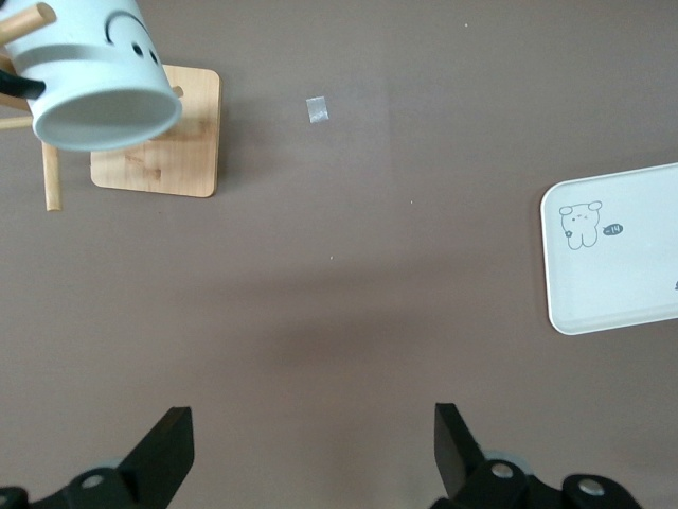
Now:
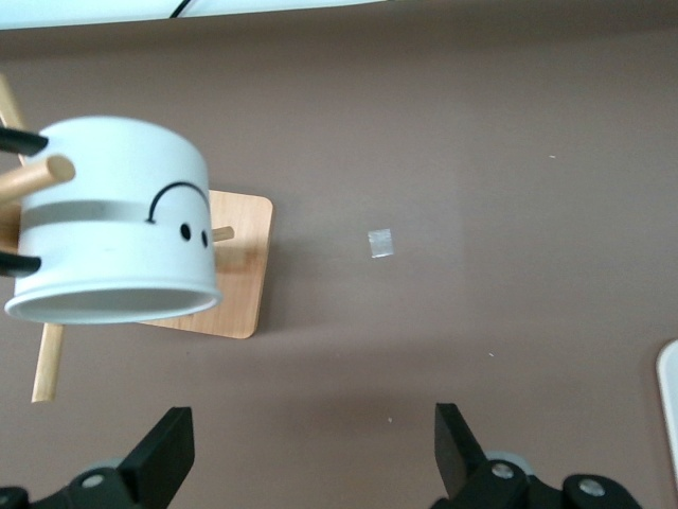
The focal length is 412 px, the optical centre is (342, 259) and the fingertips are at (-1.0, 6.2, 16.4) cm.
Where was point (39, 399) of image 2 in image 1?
[52, 208]
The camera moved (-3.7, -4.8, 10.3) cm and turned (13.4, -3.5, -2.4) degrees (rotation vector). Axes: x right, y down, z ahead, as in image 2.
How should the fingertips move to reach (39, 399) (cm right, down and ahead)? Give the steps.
Same point in image 1: (52, 208)
Lens distortion: small
Corrected for the turn = (52, 208) rotated by (-13.4, 3.5, 2.4) degrees = (90, 294)
Disparity in y = 294 − 399 = -105 px
Pixels from centre = 294 − 259 = 35 px
Depth = (focal length × move down − pixels from centre × move ahead) ÷ disparity = (412 × (-4.8) − 35 × 10.3) ÷ (-105) = (-1977.6 − 360.5) ÷ (-105) = -2338.1 ÷ (-105) = 22.3 cm
Right of the camera ≈ -16.6 cm
Down from the camera ≈ 7.7 cm
From the fingertips = (right, down, depth) − fingertips = (-16.6, 7.7, 22.3) − (-1.0, 6.2, 16.4) = (-15.6, 1.5, 5.9) cm
Between the fingers? no
